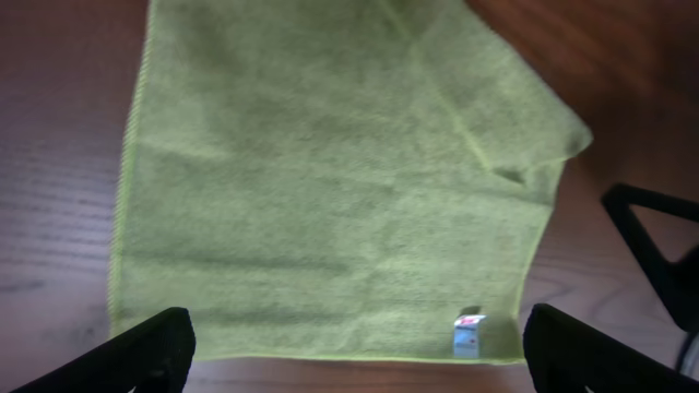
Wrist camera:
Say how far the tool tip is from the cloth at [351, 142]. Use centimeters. 14.4
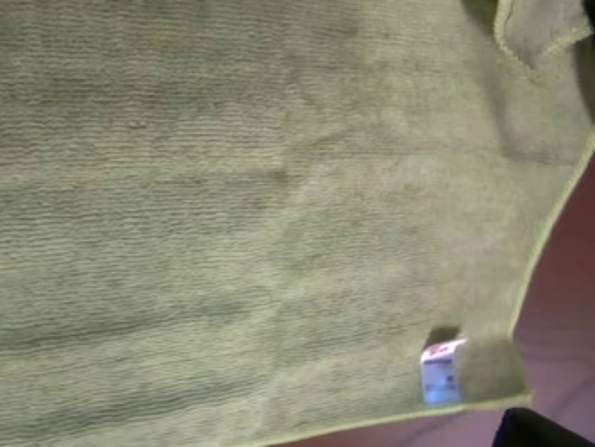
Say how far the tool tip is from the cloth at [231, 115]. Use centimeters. 15.6
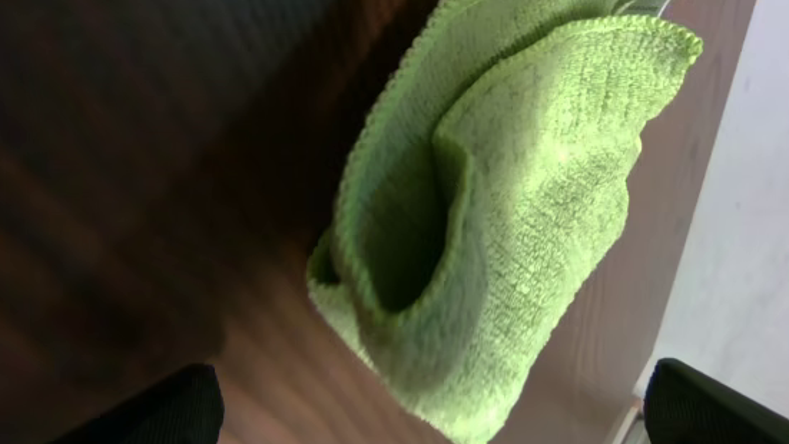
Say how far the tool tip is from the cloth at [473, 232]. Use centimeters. 3.3
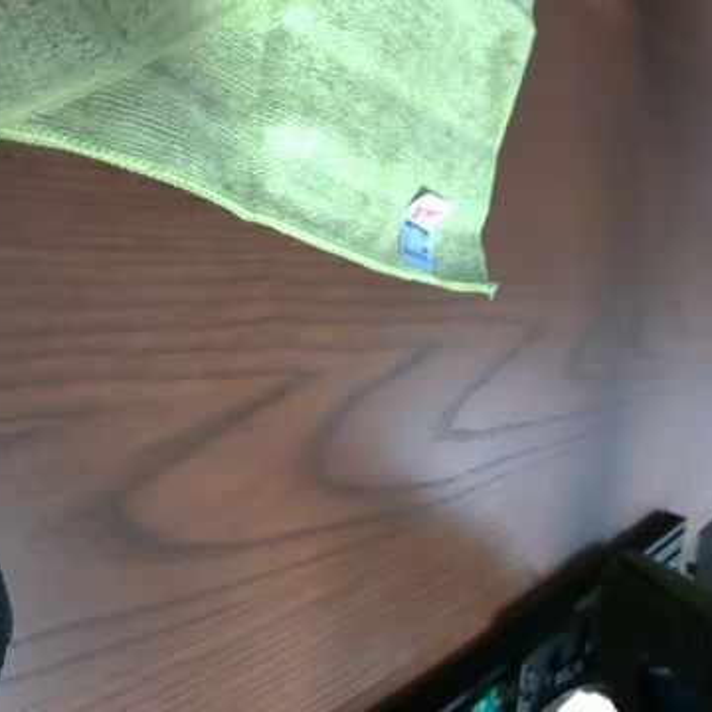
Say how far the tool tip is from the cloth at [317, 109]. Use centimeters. 19.9
